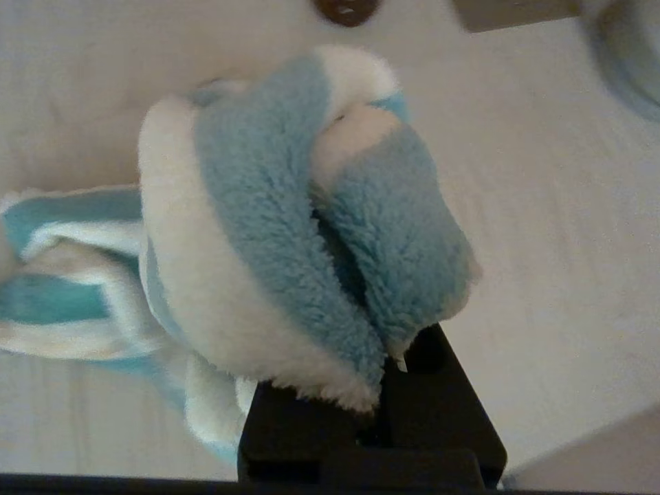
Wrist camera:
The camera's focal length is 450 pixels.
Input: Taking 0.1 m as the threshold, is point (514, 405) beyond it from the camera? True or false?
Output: True.
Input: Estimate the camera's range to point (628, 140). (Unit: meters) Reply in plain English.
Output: Along the camera's viewing axis, point (628, 140) is 0.441 m out.
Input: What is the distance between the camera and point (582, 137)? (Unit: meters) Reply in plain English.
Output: Looking through the camera, point (582, 137) is about 0.429 m away.
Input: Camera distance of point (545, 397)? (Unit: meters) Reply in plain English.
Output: In this image, the depth of point (545, 397) is roughly 0.356 m.
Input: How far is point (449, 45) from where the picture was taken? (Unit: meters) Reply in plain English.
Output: The camera sees point (449, 45) at a depth of 0.400 m.
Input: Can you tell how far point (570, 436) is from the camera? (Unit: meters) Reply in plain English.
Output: From where the picture was taken, point (570, 436) is about 0.353 m away.
